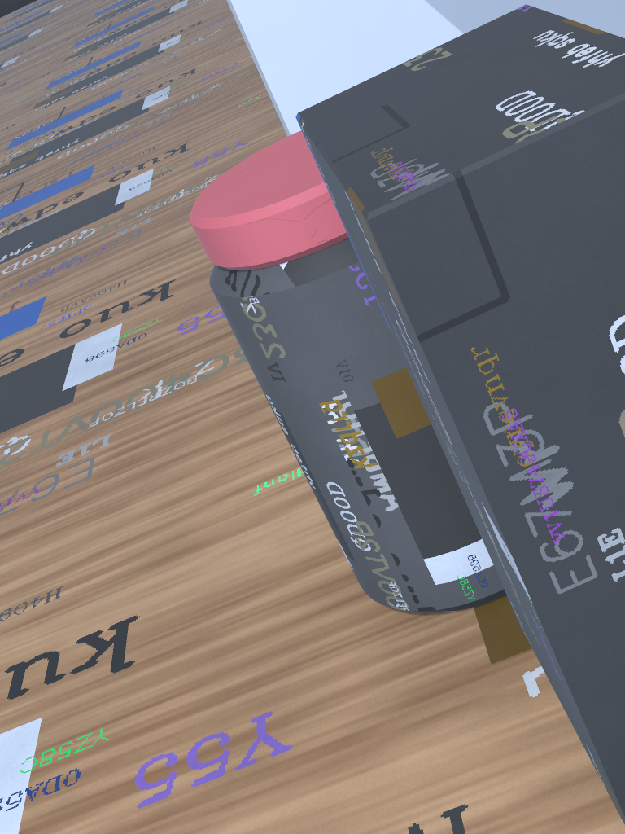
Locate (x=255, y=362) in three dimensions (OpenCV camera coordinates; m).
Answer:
(-0.015, -0.014, 0.340)

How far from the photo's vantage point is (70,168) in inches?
46.42

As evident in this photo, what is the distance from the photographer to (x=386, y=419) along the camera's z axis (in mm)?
328

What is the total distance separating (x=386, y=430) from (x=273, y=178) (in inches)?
2.77

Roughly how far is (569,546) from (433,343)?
47 millimetres

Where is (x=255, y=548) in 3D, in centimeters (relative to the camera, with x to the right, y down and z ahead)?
(-2.0, 4.5, 44.0)

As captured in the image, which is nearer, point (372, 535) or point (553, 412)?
point (553, 412)

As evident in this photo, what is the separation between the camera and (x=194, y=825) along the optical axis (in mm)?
331

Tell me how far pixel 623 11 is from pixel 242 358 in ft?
0.748

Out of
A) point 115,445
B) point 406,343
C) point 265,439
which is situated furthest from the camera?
point 115,445

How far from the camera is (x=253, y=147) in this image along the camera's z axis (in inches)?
37.34

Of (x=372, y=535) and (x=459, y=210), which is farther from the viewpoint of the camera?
(x=372, y=535)

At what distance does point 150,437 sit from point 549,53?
353mm

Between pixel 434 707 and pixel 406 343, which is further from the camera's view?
pixel 434 707

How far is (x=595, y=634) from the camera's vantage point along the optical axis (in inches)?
9.33

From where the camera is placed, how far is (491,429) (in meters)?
0.218

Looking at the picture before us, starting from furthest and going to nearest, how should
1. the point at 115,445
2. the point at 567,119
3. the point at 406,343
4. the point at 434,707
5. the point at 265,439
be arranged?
the point at 115,445
the point at 265,439
the point at 434,707
the point at 406,343
the point at 567,119

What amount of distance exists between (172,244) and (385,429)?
0.508 meters

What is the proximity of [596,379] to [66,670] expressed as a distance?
0.259 meters

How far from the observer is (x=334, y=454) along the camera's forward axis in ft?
1.113

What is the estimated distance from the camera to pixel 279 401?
0.342m

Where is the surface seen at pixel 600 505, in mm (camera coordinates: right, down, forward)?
(51, 15, 226)

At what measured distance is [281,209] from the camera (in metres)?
0.307
